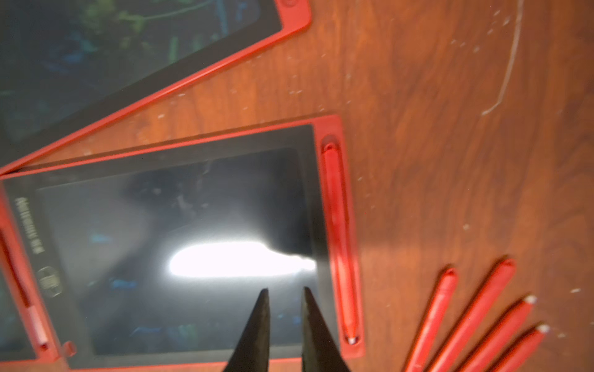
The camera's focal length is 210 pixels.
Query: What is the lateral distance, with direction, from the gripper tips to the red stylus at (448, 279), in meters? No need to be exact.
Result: right by 0.09
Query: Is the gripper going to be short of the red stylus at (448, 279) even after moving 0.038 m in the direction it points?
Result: no
